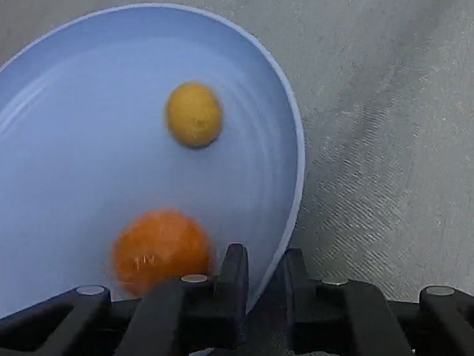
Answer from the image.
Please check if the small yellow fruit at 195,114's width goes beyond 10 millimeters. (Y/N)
Y
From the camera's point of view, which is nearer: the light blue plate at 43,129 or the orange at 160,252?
orange
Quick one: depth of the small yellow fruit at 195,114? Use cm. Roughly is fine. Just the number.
20
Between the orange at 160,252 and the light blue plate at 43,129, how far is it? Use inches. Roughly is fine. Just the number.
5
